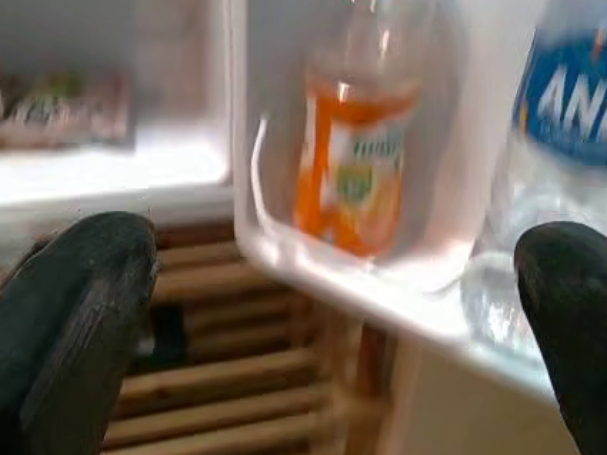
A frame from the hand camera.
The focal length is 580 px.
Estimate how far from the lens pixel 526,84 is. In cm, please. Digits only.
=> 21.1
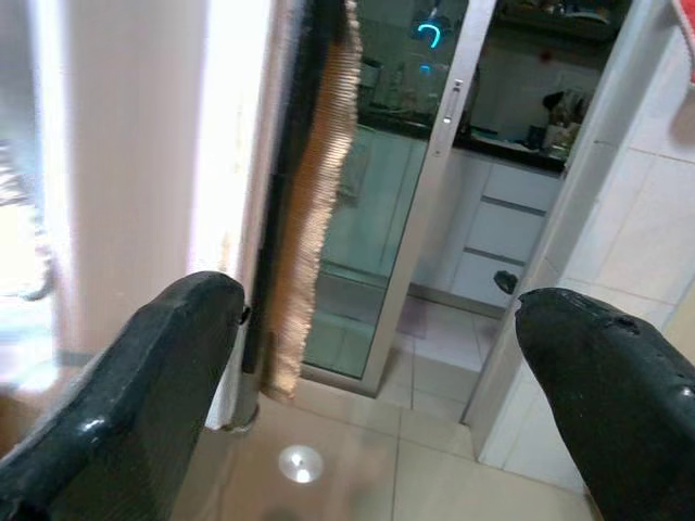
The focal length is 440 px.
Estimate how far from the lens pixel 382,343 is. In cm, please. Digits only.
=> 120.5
